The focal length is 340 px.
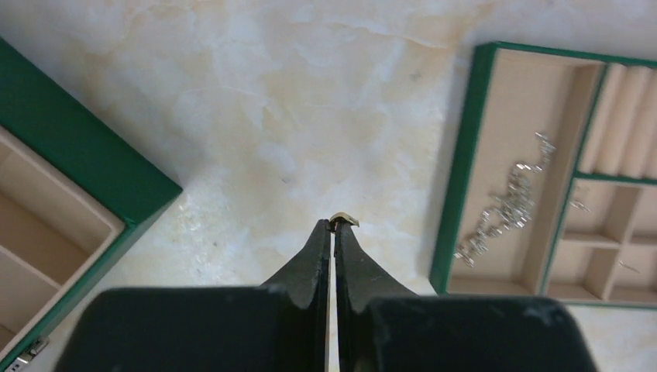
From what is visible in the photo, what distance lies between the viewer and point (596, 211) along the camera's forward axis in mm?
222

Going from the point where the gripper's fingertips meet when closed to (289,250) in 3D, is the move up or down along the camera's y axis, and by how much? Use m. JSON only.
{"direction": "down", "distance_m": 0.024}

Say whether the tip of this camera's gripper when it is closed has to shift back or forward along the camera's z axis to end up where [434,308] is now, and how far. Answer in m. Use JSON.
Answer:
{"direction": "back", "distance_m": 0.117}

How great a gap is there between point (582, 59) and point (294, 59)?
15.9 centimetres

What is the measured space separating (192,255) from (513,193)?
0.703 feet

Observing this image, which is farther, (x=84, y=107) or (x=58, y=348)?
(x=58, y=348)

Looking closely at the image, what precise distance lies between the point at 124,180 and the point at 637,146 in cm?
29.1

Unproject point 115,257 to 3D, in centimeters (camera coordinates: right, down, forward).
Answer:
(-12.6, 4.1, 19.1)

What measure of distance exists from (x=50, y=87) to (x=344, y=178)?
0.565 ft

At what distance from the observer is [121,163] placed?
0.586 feet

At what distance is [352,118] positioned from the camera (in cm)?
20.3

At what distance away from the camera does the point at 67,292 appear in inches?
6.33

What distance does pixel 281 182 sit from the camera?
0.693 feet

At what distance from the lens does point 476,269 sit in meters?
0.230

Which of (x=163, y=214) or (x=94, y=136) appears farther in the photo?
(x=163, y=214)

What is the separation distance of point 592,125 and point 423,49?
10.7cm

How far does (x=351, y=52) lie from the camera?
7.60 inches

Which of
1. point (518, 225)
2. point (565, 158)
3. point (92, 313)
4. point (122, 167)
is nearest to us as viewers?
point (92, 313)

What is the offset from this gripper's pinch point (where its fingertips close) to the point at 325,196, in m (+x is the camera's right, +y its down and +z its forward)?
(-0.005, -0.013, 0.066)

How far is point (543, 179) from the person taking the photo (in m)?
0.215

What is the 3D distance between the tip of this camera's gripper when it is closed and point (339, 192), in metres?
0.068

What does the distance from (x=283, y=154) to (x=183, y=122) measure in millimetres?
62

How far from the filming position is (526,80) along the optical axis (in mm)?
200

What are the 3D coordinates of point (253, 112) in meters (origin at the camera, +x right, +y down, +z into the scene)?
(-0.048, -0.044, 0.199)

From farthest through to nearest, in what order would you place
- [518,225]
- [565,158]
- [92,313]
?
[518,225], [565,158], [92,313]

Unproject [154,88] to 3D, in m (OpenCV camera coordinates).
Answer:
(-0.104, -0.056, 0.192)
